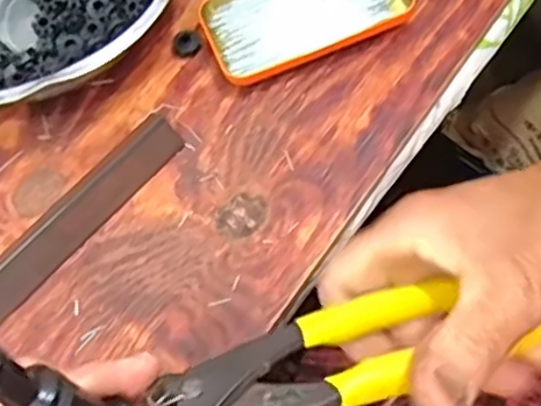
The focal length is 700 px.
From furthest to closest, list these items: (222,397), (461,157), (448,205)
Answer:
(461,157) > (448,205) > (222,397)

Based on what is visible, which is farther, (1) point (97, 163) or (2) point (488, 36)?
(2) point (488, 36)

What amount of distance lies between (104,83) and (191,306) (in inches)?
7.08

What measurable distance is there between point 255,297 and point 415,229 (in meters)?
0.186

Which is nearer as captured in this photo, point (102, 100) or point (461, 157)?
point (102, 100)

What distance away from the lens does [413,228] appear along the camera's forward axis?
0.268m

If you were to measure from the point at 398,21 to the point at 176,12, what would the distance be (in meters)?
0.165

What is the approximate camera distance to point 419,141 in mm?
496

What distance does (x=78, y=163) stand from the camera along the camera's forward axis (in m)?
0.476

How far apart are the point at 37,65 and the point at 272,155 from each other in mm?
182

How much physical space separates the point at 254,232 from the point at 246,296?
4.1cm

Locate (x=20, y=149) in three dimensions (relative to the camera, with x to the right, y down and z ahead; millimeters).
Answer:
(-175, -37, 486)

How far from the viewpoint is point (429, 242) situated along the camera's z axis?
265mm

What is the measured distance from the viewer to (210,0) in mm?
513

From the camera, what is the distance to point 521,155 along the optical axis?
1158 millimetres

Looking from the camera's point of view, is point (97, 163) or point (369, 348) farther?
point (97, 163)

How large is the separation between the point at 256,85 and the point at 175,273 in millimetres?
144

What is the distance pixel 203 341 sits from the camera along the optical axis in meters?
0.426

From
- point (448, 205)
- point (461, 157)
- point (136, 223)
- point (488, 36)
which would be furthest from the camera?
point (461, 157)

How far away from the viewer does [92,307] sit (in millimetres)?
438

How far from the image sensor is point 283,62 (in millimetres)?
492

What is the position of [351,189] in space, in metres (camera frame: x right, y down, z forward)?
(0.053, -0.009, 0.455)

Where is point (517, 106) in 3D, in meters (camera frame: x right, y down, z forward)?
(0.395, -0.155, 1.122)
